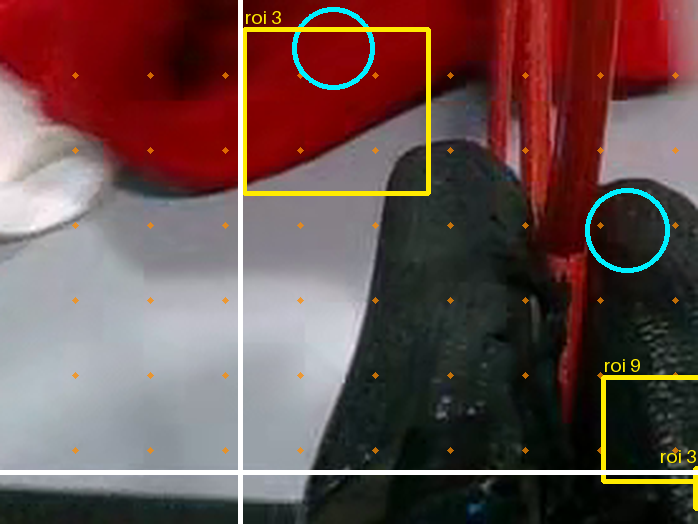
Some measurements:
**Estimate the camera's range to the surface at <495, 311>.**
From the viewpoint of this photo, the surface at <495, 311> is 69 mm away.

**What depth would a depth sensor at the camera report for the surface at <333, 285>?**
The camera depth at the surface at <333, 285> is 250 mm.

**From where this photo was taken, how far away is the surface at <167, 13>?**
The camera's distance to the surface at <167, 13> comes out to 269 mm.

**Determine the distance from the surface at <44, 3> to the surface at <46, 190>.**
The segment joining the surface at <44, 3> and the surface at <46, 190> has a length of 71 mm.

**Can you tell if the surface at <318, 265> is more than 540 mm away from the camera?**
Nope

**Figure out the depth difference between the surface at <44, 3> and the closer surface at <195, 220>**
The additional distance from the camera to the surface at <44, 3>, beyond the surface at <195, 220>, is 49 mm.

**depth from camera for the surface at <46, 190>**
Relative to the camera, the surface at <46, 190> sits at a depth of 297 mm.

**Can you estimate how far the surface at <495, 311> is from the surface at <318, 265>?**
The vector from the surface at <318, 265> to the surface at <495, 311> has a length of 189 mm.

